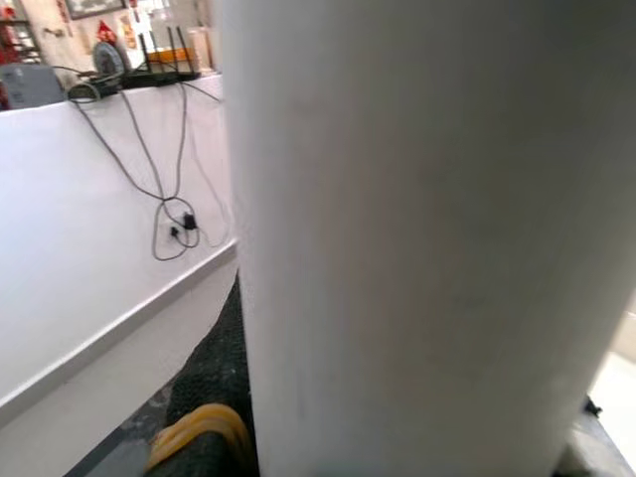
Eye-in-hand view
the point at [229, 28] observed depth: 49 millimeters
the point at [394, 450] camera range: 61 millimeters
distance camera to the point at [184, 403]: 67 millimeters
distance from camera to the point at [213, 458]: 60 millimeters
